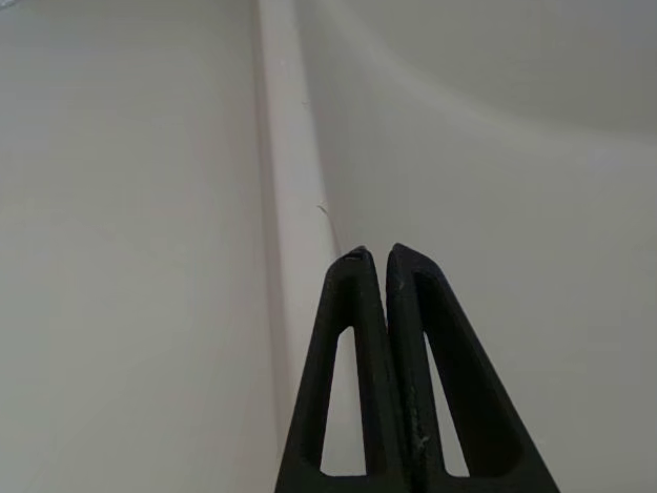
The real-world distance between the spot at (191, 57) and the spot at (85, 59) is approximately 58 mm.
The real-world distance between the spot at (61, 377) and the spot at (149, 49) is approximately 216 mm.
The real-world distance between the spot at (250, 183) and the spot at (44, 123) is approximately 115 mm.
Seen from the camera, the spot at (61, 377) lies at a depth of 231 mm.
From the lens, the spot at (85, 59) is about 378 mm away.
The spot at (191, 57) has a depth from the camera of 377 mm.
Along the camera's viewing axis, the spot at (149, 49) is 383 mm out.
